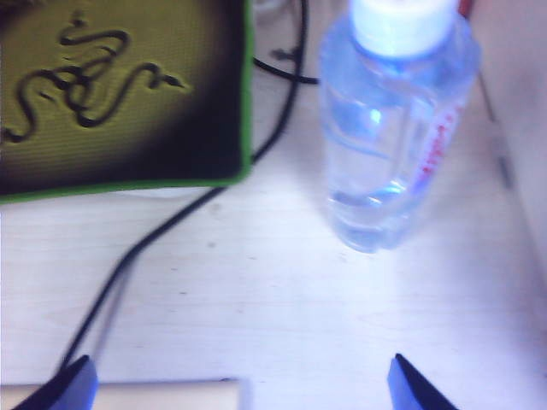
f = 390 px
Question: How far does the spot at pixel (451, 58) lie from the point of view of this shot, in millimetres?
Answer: 130

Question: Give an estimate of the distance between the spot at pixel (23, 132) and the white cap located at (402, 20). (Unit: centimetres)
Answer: 26.4

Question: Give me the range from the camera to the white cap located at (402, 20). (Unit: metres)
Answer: 0.113

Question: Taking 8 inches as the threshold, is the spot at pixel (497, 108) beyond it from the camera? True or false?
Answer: true

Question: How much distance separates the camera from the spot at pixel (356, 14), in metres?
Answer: 0.121

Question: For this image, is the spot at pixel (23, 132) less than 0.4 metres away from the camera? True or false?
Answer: true

